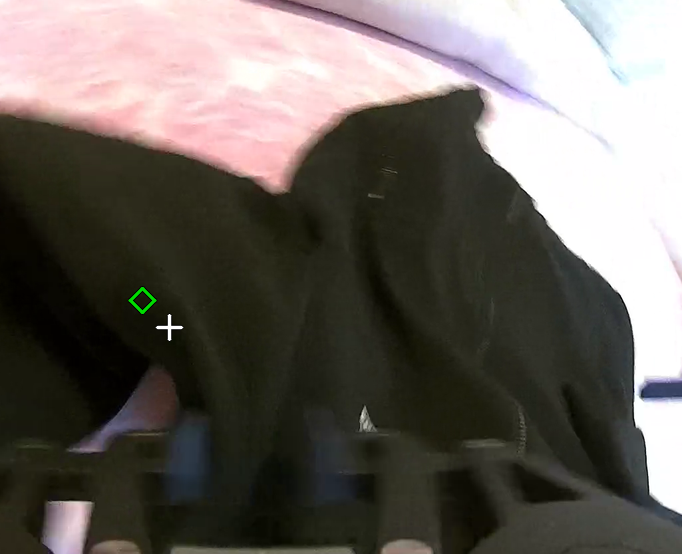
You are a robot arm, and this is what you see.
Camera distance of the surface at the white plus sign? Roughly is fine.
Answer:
140 millimetres
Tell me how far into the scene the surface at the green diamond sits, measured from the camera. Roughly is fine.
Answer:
141 millimetres
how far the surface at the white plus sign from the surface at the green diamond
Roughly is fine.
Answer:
12 millimetres
